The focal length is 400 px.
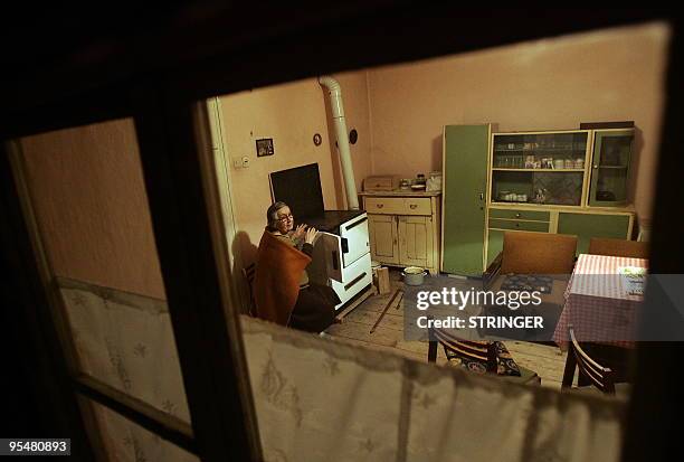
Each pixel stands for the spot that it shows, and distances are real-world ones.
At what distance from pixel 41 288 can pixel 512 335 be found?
9.37 ft

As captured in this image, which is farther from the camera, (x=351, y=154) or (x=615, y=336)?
(x=351, y=154)

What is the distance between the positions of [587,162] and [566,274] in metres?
1.35

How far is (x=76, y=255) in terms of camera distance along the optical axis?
1173 mm

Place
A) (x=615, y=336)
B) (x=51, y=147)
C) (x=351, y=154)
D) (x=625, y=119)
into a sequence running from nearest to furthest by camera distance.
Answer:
(x=51, y=147) < (x=615, y=336) < (x=625, y=119) < (x=351, y=154)

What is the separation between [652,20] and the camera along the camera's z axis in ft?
1.05

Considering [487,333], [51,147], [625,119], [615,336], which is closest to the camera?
[51,147]

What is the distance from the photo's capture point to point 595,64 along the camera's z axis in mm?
3855

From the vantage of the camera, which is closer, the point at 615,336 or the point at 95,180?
the point at 95,180

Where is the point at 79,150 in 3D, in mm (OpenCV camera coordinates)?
(-710, -218, 1091)

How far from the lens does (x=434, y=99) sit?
4652 mm

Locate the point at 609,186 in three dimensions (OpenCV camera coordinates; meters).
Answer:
(2.57, -0.43, 3.87)

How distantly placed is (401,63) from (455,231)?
4172mm

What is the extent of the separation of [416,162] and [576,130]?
68.5 inches

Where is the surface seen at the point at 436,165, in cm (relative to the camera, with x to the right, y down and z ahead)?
(114, -79, 485)

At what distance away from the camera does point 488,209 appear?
4.24 metres

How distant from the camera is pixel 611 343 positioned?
6.91 feet

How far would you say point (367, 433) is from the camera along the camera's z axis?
794 mm

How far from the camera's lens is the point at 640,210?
12.5ft

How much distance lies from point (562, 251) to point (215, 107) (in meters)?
2.84

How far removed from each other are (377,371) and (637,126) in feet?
14.1

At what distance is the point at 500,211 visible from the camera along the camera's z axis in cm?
420

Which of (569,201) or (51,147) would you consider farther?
(569,201)
